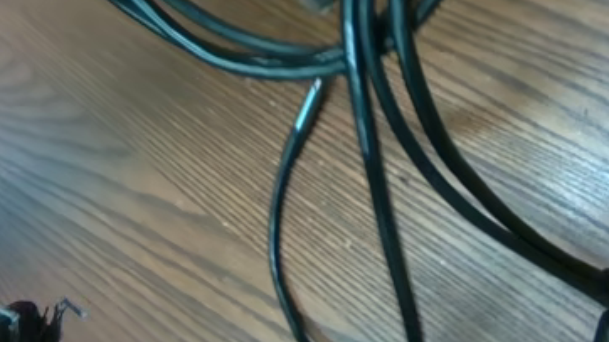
how far away is the point at (x=14, y=51) from the point at (x=513, y=61)
Report lengths in centimeters.
34.4
Find the distance between the point at (x=90, y=221) and the camera. Report lengths in centimeters.
33.0
What's the distance from my viewpoint to the point at (x=63, y=83)? Report lengths in centimeters.
35.9
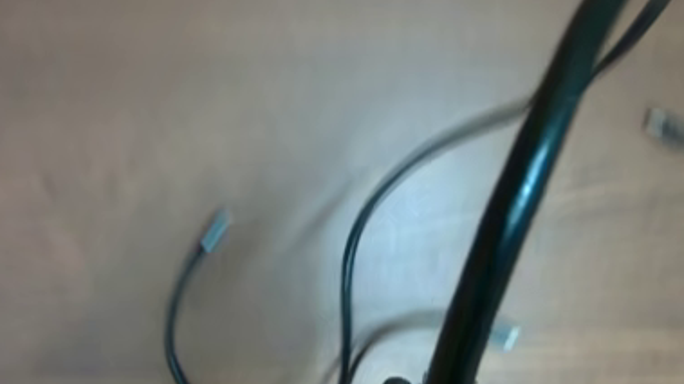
how far away is the point at (x=275, y=341) from the point at (x=443, y=76)
Report lengths in centimeters.
21.3
Find the distance between the point at (x=598, y=247) and the camera. Report lengths in centimeters.
40.2
What's the distance from my viewpoint to the point at (x=58, y=359)? Report lengths in centimeters.
37.5
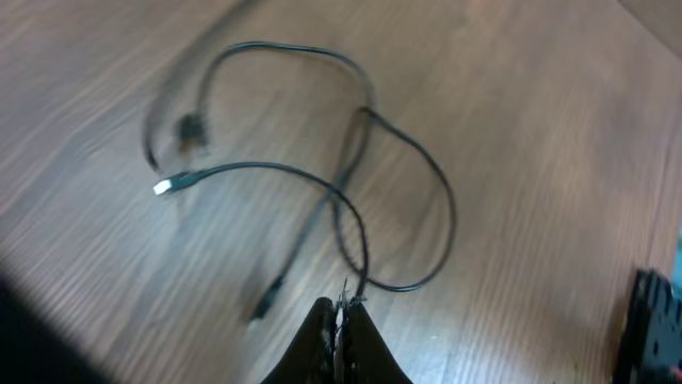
how far away is the point at (x=519, y=261) from the point at (x=637, y=18)
Report lengths in centimeters.
50.4
Find the distance between the point at (x=654, y=127) and the camera. Report lengths in centimeters.
53.0
What's the distance from my viewpoint to the point at (x=363, y=138)? Report lengths in centimeters.
36.3
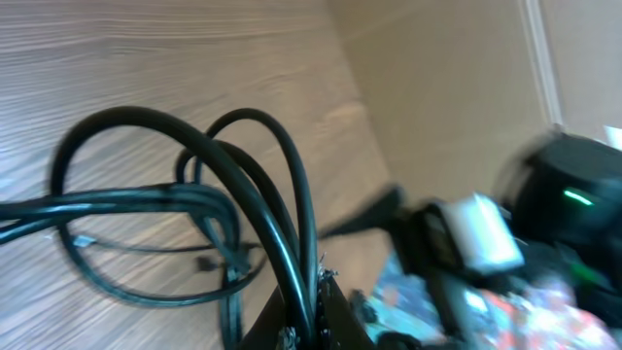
how far away is the point at (x=414, y=329) from the point at (x=321, y=224)
Report lengths in centimeters.
78.5
Find the distance between the point at (x=297, y=40) and the camera. Report lengths in centimeters.
71.8
What's the distance from my viewpoint to the point at (x=556, y=122)? Report lengths in centimeters.
73.9
